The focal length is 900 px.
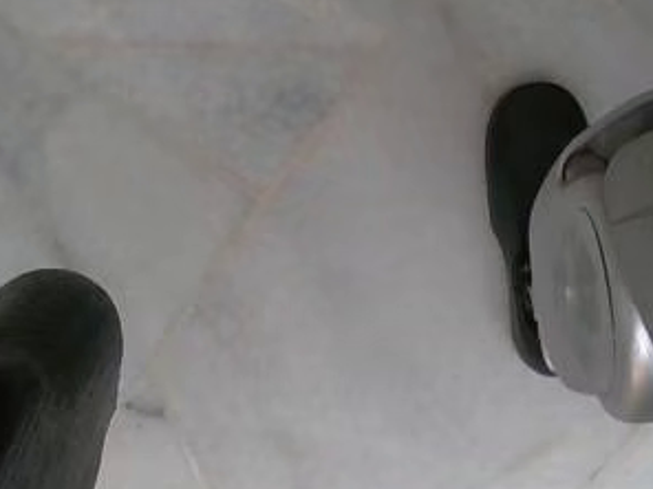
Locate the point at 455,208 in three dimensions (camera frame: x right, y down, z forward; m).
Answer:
(0.084, -0.023, 0.585)

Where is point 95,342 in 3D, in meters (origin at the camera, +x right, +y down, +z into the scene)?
(-0.024, 0.010, 0.094)

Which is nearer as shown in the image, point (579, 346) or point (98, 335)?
point (98, 335)

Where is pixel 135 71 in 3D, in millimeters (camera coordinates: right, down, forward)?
(-125, -113, 596)

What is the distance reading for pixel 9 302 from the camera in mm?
91

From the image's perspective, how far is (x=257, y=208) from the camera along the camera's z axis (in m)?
0.601

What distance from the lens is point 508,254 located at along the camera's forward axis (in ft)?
1.887

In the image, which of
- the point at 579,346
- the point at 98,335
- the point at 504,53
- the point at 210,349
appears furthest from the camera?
the point at 210,349

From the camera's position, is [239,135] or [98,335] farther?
[239,135]

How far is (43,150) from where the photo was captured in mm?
613

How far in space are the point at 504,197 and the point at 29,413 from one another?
51.0 centimetres

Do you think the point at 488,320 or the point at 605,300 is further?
the point at 488,320

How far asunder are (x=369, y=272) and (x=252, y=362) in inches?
4.09

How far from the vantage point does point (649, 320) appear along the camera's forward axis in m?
0.215

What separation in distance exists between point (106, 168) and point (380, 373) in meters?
0.231

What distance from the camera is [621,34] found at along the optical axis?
555mm

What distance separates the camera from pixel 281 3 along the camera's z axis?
1.896 feet

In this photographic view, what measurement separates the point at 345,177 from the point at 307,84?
6.4cm

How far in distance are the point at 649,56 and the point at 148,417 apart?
413 mm

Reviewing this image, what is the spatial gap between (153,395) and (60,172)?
0.167 m

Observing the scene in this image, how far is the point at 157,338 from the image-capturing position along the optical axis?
2.053 ft

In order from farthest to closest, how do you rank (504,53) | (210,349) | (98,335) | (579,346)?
(210,349) > (504,53) > (579,346) > (98,335)

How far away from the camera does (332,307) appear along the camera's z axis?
607 millimetres
